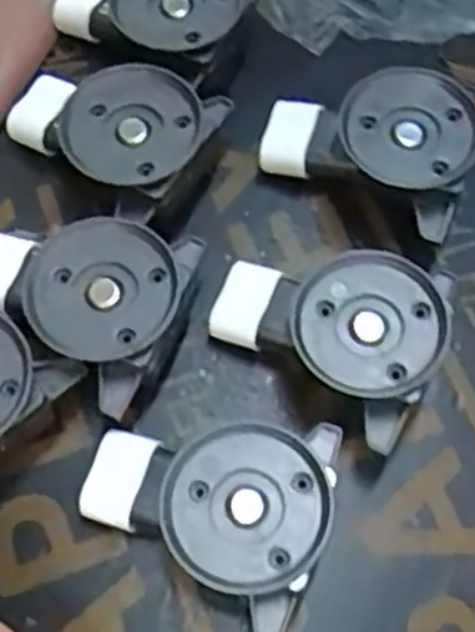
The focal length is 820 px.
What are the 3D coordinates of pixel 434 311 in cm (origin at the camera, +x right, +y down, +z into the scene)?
(5.4, -0.1, 22.6)

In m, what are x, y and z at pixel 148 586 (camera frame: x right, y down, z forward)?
(-0.024, 0.074, 0.222)

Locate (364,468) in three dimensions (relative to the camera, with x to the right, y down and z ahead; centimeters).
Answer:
(3.8, 4.5, 24.1)

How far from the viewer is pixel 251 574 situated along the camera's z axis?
19.9cm

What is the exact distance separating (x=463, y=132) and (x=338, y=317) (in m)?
0.07

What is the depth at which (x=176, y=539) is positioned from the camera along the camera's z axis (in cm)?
20.1

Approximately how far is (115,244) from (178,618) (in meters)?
0.10

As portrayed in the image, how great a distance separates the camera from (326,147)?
0.26 metres

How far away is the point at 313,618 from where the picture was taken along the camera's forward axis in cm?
21.8

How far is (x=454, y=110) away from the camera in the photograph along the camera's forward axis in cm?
25.2

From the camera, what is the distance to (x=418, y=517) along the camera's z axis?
231mm

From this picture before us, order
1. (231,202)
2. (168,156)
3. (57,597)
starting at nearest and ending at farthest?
(57,597) < (168,156) < (231,202)

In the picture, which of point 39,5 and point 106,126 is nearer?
point 106,126

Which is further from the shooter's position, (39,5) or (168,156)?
(39,5)

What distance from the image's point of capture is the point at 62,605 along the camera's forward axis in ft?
0.72

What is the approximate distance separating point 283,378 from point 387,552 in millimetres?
59

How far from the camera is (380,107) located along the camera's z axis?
25.4 cm

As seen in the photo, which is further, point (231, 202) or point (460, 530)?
point (231, 202)

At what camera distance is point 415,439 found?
240 mm

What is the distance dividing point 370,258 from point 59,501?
112mm

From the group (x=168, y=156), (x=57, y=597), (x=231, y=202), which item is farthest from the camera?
(x=231, y=202)

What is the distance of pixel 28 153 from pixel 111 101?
0.04m
